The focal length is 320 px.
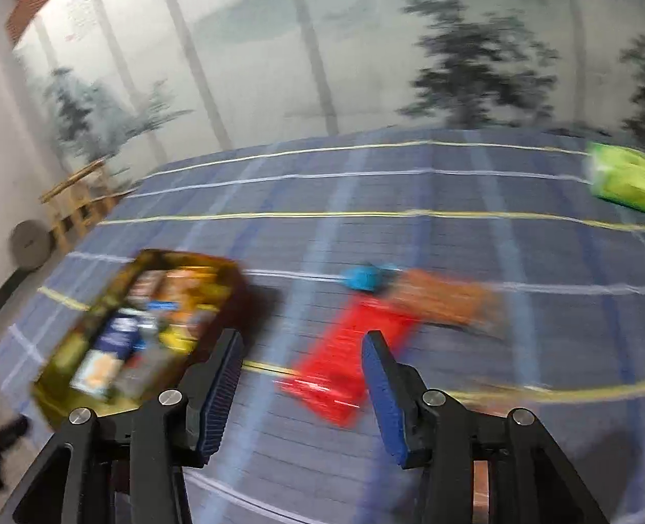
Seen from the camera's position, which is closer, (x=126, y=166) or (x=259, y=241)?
(x=259, y=241)

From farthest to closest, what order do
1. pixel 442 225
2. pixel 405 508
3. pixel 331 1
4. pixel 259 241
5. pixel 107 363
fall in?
pixel 331 1, pixel 259 241, pixel 442 225, pixel 107 363, pixel 405 508

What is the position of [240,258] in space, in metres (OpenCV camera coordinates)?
(-0.101, -0.004, 0.378)

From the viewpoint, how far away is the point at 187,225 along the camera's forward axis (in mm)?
476

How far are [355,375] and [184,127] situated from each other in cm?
146.7

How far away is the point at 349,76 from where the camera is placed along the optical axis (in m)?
0.969

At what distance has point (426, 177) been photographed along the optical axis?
42.5cm

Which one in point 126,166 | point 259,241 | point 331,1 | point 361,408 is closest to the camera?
point 361,408

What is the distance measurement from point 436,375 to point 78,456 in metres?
0.228

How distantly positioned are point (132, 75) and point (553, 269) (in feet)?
5.710

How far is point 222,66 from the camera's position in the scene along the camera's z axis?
1.036m

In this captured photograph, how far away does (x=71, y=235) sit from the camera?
2.424 metres

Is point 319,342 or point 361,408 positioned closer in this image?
point 361,408

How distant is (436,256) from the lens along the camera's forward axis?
1.018ft

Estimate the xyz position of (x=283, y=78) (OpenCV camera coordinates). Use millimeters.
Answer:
(-138, -687, 1032)

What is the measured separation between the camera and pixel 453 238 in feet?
1.060

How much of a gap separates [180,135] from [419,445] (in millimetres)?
1609

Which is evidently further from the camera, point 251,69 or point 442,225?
point 251,69

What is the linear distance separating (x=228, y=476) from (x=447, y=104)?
113.7cm

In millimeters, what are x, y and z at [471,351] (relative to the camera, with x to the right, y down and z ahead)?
(119, 71, 225)

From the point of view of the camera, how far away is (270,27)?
2.920ft

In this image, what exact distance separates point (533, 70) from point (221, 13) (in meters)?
1.146

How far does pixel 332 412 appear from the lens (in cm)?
20.8
